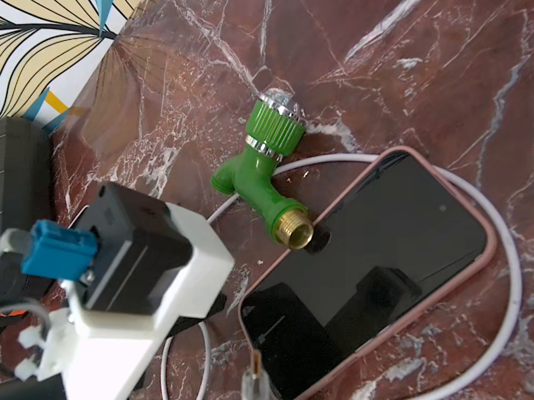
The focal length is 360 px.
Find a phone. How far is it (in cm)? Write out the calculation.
Pixel: (401, 242)
Opposite edges: (254, 347), (456, 191)
Size in pixels = √((456 − 254)² + (347 − 191)²) = 255 px
Actual size ≈ 14.7 cm
Depth = focal length × actual size / size in pixels = 360 × 14.7 / 255 = 20.8 cm
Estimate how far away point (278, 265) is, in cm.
23.6
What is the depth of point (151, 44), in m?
0.437
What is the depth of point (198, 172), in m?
0.329
